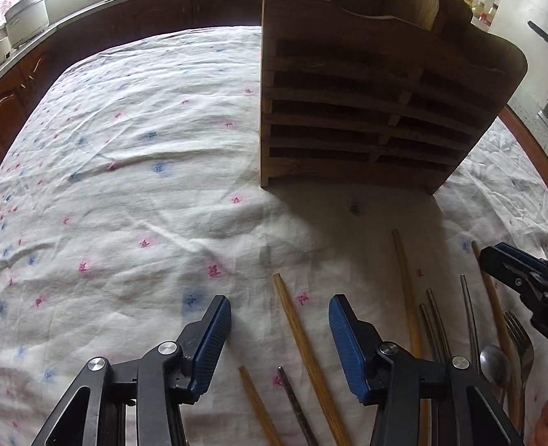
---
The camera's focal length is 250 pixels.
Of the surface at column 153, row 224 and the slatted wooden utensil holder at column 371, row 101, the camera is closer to the slatted wooden utensil holder at column 371, row 101.
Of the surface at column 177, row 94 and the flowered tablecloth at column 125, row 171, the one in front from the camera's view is the flowered tablecloth at column 125, row 171.
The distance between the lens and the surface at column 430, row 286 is 0.135 m.
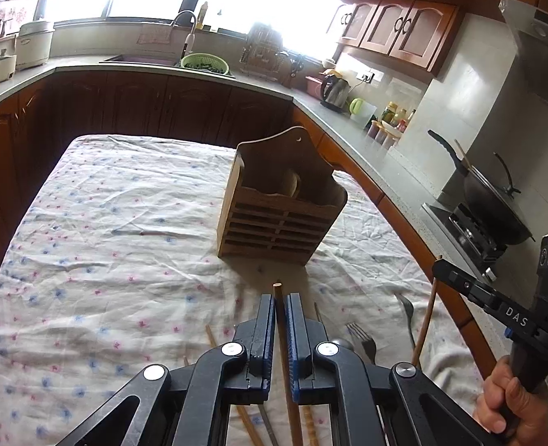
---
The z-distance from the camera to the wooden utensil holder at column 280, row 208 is 0.312 m.
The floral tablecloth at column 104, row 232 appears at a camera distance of 0.299 m.
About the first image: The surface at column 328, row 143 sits 0.134 m from the camera.
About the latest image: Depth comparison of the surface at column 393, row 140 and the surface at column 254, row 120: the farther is the surface at column 254, row 120.
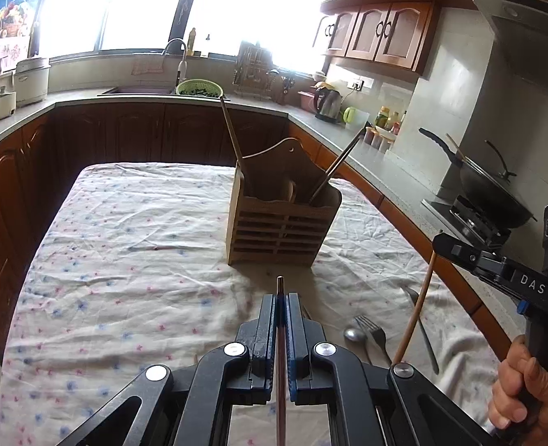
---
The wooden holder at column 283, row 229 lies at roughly 0.362 m from the camera.
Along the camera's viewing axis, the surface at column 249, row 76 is 1.566 m out.
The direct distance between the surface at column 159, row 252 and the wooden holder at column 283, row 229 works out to 0.190 m.
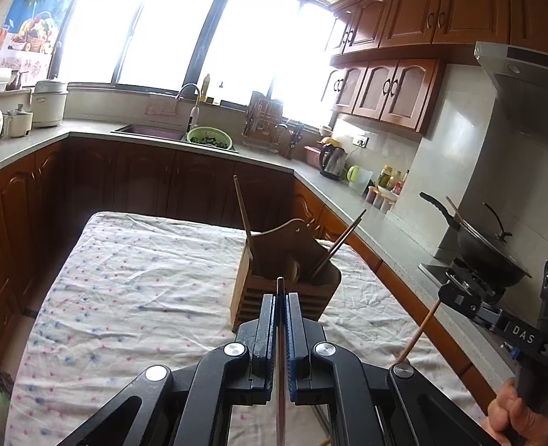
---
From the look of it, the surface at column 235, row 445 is 0.208 m from the camera.
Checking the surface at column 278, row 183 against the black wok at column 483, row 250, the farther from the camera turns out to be the surface at column 278, row 183.
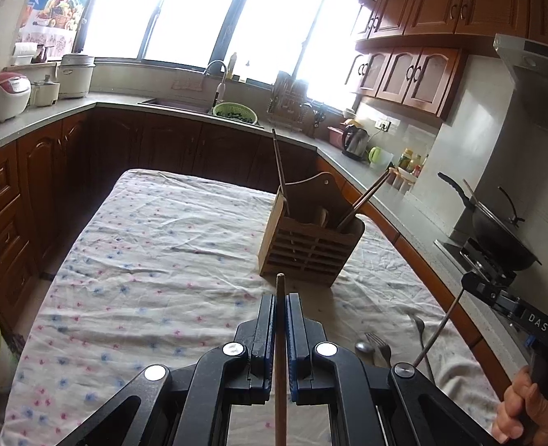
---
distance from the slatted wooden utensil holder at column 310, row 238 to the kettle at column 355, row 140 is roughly 1.451 m
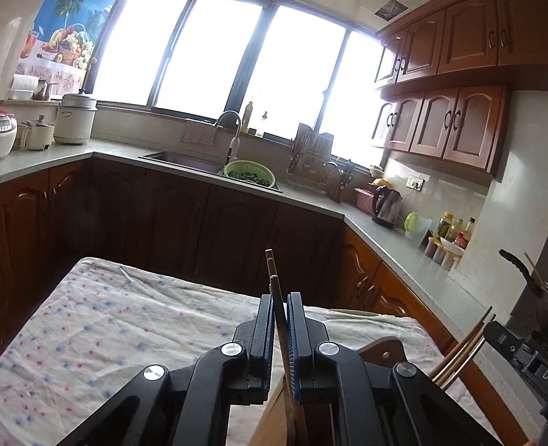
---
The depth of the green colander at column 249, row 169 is 1.536 m.
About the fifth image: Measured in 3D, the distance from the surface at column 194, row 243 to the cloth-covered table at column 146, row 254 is 0.092 m.
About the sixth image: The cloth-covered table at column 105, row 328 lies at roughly 0.279 m from the camera.
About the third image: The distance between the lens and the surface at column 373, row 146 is 1.257 m.
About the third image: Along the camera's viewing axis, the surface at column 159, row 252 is 0.355 m out.
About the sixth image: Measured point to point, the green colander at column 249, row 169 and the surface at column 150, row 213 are 0.646 m apart.
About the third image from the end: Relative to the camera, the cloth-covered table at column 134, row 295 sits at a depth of 0.371 m.
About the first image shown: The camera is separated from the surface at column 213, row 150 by 0.175 m.
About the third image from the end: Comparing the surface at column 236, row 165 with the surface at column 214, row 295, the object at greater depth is the surface at column 236, row 165.
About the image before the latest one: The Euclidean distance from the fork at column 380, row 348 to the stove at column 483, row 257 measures 0.633 m.
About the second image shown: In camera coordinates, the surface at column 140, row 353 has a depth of 0.208 m.
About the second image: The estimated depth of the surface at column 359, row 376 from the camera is 0.058 m.
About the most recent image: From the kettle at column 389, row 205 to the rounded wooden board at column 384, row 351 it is 1.383 m.
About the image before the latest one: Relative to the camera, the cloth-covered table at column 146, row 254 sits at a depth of 0.374 m.
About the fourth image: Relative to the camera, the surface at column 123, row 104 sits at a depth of 1.539 m.
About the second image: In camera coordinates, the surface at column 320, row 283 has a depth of 0.378 m.
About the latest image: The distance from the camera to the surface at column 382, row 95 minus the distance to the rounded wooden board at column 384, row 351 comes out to 1.468 m.
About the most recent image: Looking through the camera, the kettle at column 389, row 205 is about 1.397 m away.
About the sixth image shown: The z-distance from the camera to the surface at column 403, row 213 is 1.612 m.
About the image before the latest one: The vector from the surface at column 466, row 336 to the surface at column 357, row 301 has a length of 0.366 m.
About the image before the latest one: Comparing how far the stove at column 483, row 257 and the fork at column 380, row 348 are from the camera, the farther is the stove.
